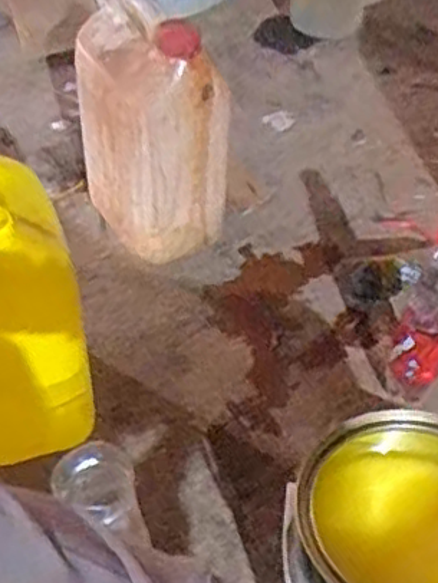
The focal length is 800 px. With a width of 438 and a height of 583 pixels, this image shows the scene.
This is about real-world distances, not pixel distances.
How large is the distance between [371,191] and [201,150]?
304 mm

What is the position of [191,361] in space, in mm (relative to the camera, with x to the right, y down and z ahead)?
(-31, 80, 912)

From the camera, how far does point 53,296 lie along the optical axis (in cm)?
65.9

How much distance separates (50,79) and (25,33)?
100 mm

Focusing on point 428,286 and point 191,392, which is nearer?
point 428,286

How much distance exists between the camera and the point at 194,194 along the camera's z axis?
0.955 meters

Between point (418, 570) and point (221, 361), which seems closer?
point (418, 570)

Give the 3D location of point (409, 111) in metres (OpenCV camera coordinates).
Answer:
(0.298, -0.279, 1.272)

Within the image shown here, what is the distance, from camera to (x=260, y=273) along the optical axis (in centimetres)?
101.9

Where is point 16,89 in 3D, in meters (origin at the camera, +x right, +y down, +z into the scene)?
(-0.323, -0.321, 1.321)

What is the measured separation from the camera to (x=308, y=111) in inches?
50.00

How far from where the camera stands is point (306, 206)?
1099 mm

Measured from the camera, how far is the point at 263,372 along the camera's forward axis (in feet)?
2.938

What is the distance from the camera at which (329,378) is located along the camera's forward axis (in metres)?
0.885

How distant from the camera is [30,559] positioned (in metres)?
0.220

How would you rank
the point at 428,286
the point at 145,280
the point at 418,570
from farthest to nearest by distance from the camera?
the point at 145,280 > the point at 428,286 > the point at 418,570

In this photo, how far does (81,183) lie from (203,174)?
10.22 inches

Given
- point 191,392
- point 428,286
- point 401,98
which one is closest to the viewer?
point 428,286

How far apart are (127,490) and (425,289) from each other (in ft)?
1.159

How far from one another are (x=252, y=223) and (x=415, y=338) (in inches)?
13.34

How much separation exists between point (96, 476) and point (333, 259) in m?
0.501

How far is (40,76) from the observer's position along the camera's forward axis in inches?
52.58
